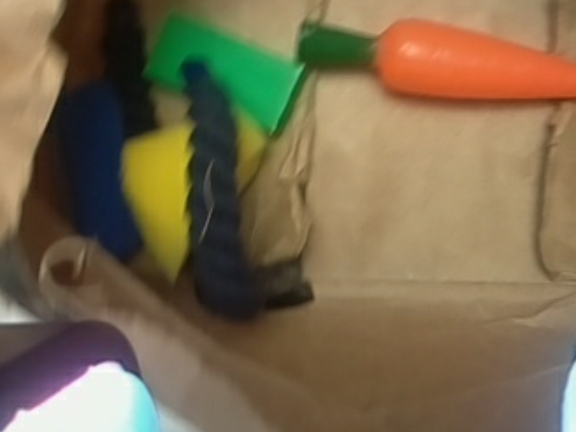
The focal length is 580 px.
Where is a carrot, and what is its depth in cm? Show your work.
Pixel: (422, 58)
Edge pixels: (451, 98), (460, 28)
Size in pixels = √((460 − 451)² + (98 − 28)²) = 71 px
Real size ≈ 2.7 cm
Distance = focal length × real size ÷ size in pixels = 580 × 2.7 ÷ 71 = 22.1 cm
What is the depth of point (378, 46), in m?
0.23
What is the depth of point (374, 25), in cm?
24.4
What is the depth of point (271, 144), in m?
0.24
